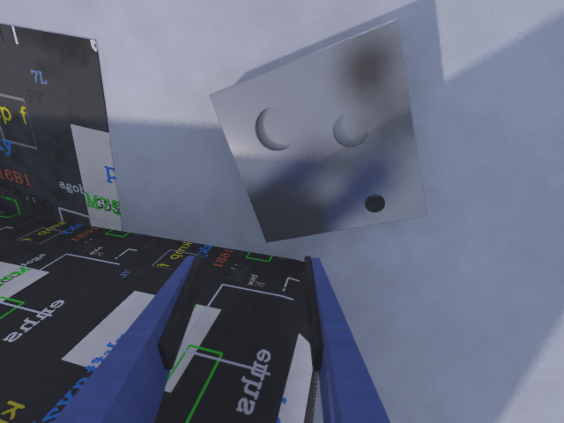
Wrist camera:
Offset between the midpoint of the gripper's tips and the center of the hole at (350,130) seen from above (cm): 6
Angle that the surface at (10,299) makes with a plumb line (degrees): 0
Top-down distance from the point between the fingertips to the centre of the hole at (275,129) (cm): 5
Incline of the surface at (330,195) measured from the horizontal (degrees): 0
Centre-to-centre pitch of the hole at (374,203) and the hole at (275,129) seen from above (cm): 5
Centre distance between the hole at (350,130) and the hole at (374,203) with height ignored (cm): 3
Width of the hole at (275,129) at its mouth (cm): 2
